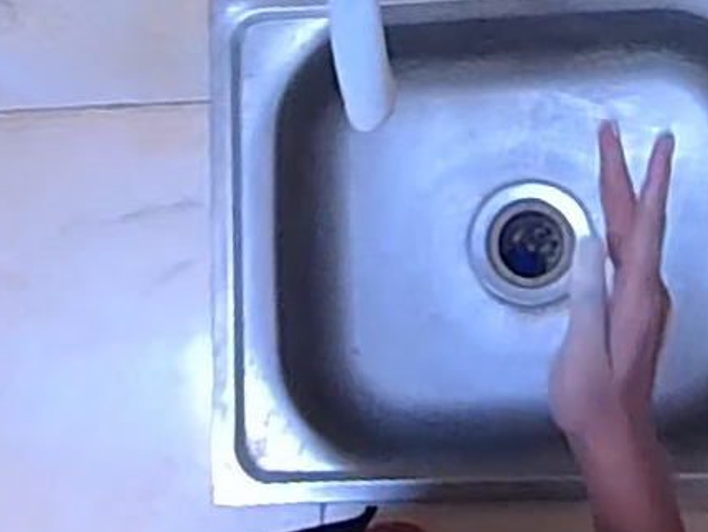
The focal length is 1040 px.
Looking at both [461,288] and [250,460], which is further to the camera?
[461,288]

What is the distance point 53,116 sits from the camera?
89.6cm

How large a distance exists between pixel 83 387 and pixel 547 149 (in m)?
0.449

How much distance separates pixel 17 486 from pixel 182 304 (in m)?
0.193

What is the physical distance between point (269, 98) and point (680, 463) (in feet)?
1.538

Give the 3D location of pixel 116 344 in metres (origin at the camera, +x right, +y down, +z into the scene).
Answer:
(-0.191, 0.062, 0.871)

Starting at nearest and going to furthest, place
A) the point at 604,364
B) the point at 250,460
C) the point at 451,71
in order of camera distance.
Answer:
the point at 604,364, the point at 250,460, the point at 451,71

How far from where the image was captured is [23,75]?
896mm

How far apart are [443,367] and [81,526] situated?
1.074 feet

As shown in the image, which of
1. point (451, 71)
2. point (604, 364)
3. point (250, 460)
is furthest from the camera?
point (451, 71)

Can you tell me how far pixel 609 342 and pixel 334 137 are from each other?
0.449 meters

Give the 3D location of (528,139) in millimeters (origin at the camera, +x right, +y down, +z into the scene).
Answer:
(161, -116, 941)

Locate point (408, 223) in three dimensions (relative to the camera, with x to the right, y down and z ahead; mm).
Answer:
(50, -39, 945)

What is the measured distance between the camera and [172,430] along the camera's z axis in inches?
33.78

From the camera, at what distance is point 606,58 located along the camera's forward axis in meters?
0.915

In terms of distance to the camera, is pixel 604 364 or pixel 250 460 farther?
pixel 250 460

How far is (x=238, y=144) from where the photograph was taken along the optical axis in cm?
84.8

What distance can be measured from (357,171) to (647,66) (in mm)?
278

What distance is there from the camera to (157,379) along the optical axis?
863mm

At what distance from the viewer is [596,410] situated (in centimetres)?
54.7

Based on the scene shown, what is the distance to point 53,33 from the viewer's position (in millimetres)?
893

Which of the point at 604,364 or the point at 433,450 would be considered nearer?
the point at 604,364

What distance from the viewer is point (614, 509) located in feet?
1.811
